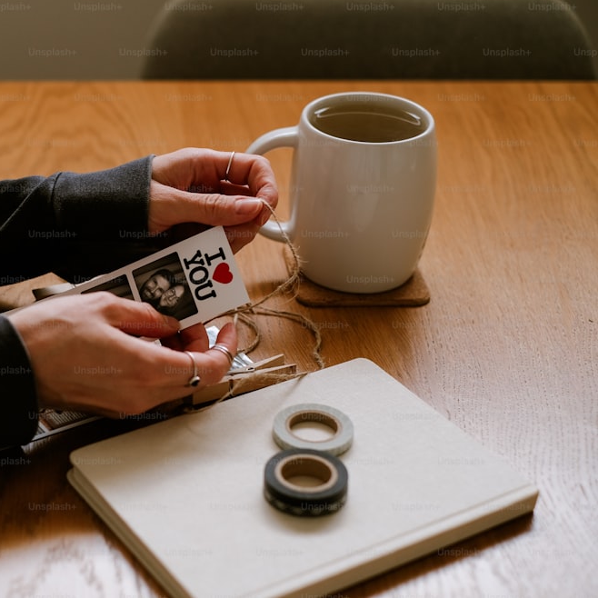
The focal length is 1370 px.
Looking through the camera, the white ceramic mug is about 85.1 cm away.
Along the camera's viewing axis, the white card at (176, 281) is 81.3 cm out.
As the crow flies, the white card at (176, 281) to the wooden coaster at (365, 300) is 14.3 cm.
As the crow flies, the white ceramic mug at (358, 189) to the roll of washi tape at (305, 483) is 21.6 cm.
